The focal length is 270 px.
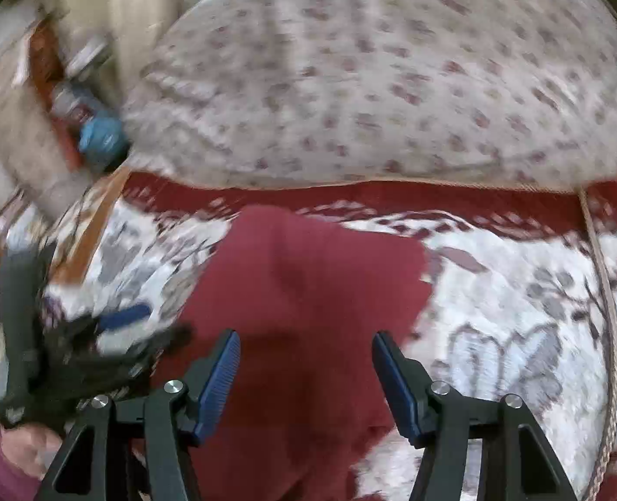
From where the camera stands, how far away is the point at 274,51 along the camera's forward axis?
0.431 m

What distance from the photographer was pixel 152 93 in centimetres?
63.1

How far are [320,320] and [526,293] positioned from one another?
214mm

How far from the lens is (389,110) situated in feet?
1.270

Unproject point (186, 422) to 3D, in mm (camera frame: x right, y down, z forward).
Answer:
(-37, 51, 61)

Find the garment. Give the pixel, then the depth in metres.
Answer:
(310, 295), 0.188 metres

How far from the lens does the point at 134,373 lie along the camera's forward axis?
116 millimetres

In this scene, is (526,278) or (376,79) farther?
(376,79)

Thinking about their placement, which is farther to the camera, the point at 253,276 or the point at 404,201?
the point at 404,201

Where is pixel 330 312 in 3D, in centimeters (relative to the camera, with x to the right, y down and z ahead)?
(1.4, 4.1, 17.4)

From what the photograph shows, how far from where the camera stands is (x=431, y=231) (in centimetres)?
30.1

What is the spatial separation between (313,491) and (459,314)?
191 mm

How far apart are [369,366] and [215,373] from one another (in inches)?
3.84

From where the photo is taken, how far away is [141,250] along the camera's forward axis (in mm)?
510

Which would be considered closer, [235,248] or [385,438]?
[385,438]

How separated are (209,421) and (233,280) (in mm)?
162

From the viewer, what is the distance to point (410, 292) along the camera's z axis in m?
0.172

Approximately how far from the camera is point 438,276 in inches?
9.72
